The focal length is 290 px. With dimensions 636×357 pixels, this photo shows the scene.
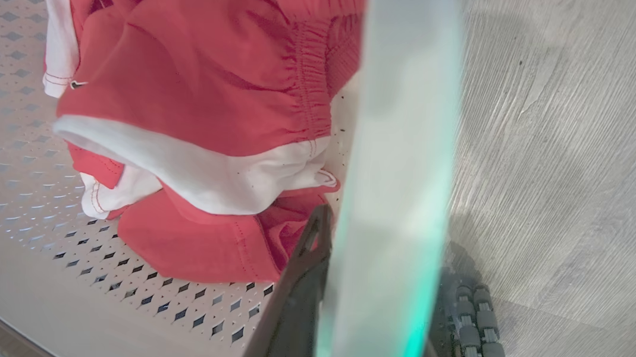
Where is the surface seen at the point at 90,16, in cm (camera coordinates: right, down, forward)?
(-13.0, -9.3, 16.6)

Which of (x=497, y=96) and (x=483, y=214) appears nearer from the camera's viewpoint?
(x=497, y=96)

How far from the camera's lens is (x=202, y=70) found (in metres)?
0.151

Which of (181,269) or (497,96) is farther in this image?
(497,96)

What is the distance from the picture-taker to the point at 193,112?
0.152 m

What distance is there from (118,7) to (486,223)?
35.5 cm

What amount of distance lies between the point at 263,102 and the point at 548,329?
44.6 cm

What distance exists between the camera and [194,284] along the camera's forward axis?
18.1 centimetres

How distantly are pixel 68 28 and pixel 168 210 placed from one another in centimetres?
12.7

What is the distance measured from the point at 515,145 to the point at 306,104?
22.1cm

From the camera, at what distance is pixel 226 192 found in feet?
0.505

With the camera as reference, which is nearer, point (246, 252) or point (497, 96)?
point (246, 252)

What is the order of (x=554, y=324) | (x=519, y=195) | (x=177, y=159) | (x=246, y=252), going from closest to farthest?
(x=177, y=159) < (x=246, y=252) < (x=519, y=195) < (x=554, y=324)

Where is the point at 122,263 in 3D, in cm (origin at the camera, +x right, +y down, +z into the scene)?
(-11.5, 5.0, 18.0)

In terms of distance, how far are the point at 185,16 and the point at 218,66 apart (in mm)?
28

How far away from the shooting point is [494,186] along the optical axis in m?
0.290

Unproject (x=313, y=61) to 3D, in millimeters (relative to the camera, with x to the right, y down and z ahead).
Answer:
(-2, -61, 149)

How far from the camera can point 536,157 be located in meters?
0.260

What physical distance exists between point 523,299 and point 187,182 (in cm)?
39.5

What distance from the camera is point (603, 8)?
191 millimetres

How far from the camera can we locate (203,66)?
5.93 inches

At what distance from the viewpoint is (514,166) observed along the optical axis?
0.274 m

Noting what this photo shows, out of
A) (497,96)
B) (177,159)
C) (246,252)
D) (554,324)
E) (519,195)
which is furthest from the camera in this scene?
(554,324)
